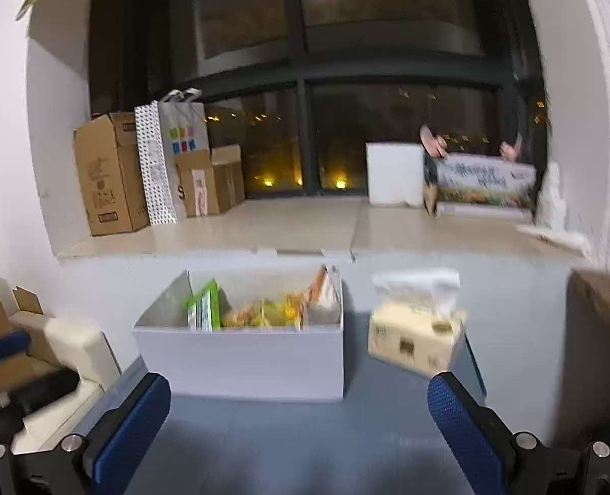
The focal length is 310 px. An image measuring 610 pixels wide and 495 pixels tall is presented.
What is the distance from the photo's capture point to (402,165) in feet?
2.713

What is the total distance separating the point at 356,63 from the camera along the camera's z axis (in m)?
0.891

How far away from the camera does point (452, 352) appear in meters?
0.369

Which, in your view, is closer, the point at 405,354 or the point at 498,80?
the point at 405,354

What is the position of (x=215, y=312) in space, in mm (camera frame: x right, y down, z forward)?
(-143, 103, 477)

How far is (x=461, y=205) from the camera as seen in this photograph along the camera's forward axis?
76.1 cm

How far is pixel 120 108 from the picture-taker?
3.446 feet

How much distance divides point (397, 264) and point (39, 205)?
3.326 ft

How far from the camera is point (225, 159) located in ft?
3.585

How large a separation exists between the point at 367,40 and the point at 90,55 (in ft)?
3.309

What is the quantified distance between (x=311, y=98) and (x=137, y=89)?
0.752 m

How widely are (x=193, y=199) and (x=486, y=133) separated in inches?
39.69

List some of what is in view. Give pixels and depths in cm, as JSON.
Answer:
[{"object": "tissue pack", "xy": [418, 336], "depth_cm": 39.4}, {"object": "white cardboard box", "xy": [246, 361], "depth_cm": 36.2}]

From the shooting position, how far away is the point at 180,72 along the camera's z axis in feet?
3.511

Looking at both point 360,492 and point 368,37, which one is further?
point 368,37

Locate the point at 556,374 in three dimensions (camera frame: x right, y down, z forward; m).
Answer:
(0.621, 0.282, 0.527)

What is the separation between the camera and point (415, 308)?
43.0 centimetres

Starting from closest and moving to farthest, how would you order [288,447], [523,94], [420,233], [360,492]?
[360,492], [288,447], [420,233], [523,94]
